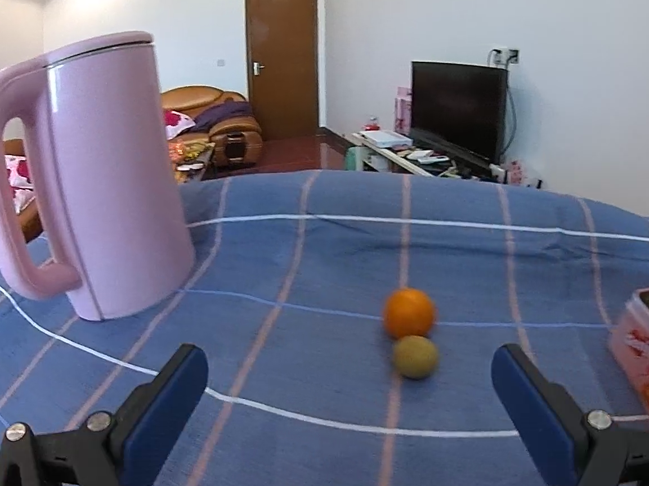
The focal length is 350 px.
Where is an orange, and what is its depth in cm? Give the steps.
Pixel: (409, 312)
Edge pixels: (382, 316), (435, 309)
Apparent span = √((435 − 382)² + (316 − 309)²) = 53 px
Physical span ≈ 3.5 cm
Depth = focal length × physical span / apparent span = 350 × 3.5 / 53 = 23.1 cm
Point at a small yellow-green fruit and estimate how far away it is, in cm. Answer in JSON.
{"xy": [415, 355], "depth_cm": 18.9}
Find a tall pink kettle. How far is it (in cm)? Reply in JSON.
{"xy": [87, 102], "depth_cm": 16.4}
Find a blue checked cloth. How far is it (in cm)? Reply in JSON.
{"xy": [312, 472], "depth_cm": 14.2}
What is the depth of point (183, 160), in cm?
176.4
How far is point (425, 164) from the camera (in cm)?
166.0
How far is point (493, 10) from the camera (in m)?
1.309
